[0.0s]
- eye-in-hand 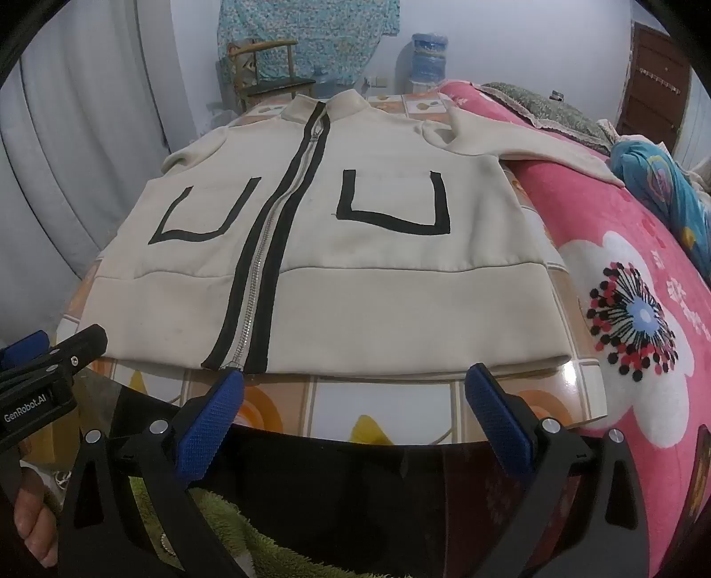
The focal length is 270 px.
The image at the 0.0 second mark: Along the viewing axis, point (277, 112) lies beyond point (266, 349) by 0.36 metres.
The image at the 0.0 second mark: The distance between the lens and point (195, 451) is 0.06 metres.
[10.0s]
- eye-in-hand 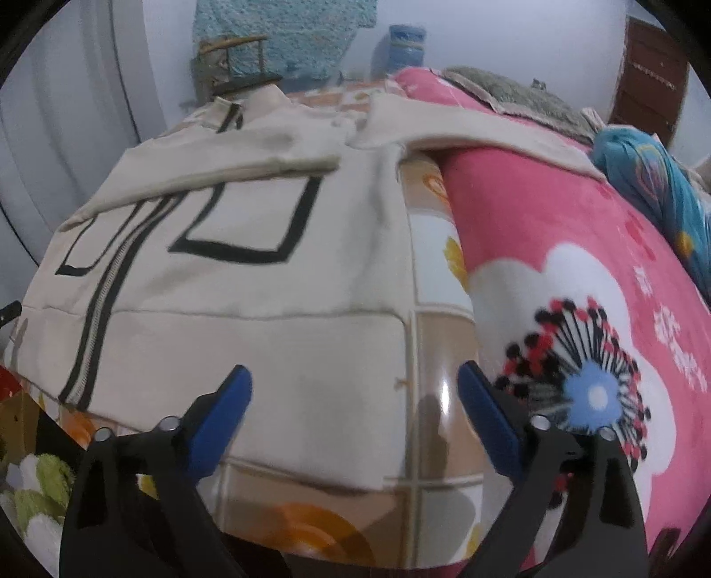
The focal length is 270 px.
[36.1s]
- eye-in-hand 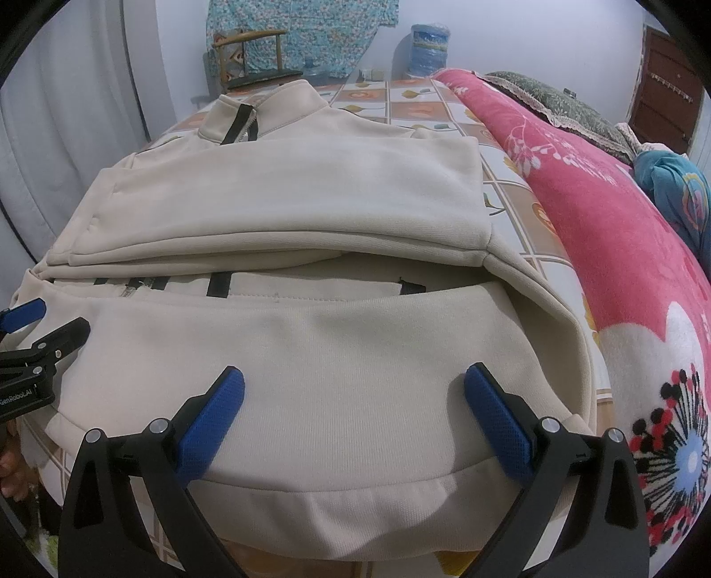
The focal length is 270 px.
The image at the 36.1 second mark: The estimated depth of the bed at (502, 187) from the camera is 0.20 metres.
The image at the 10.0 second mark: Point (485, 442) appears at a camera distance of 0.08 metres.
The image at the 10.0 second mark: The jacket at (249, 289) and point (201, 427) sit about 0.13 metres from each other.
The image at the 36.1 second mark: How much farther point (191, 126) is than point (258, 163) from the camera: 0.15 metres.
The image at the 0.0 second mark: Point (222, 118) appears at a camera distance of 1.50 metres.
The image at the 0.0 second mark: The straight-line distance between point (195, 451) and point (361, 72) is 2.26 metres.
